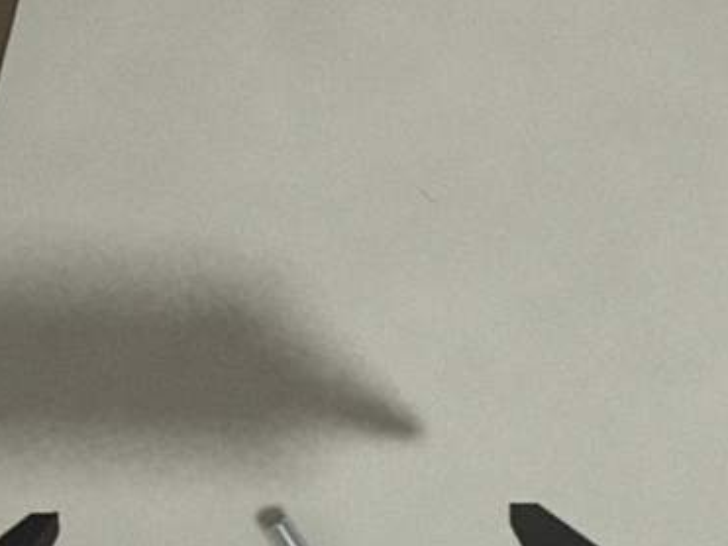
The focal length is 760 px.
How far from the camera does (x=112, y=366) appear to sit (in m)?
0.20

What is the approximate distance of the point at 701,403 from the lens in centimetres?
20.8

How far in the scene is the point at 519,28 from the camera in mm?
208

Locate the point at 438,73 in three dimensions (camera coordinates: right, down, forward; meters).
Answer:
(0.020, -0.054, 0.208)

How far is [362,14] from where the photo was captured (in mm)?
207

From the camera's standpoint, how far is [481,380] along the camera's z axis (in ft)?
0.68

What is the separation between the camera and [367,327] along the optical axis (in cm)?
20.6

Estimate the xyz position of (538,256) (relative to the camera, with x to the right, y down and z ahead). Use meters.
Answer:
(0.046, -0.005, 0.207)

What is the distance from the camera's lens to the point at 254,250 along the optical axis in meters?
0.20

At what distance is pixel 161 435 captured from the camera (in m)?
0.20

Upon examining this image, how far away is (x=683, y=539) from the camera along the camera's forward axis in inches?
8.16

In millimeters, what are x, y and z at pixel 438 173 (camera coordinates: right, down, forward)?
(20, -27, 207)
